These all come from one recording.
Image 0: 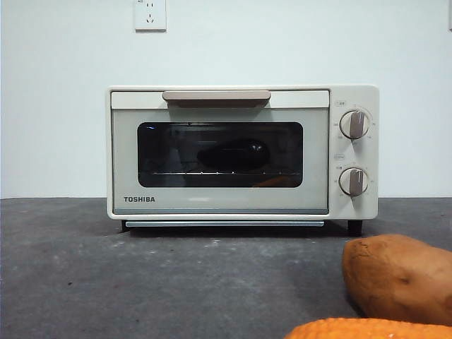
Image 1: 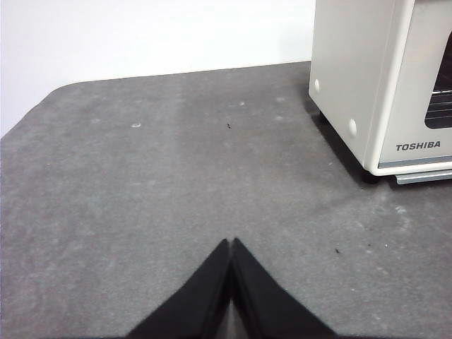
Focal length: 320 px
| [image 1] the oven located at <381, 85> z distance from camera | 26.7 cm. |
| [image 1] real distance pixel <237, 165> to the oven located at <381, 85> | 18.1 cm. |
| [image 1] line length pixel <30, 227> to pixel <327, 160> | 32.7 cm. |
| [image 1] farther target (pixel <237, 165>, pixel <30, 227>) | Pixel <237, 165>. |
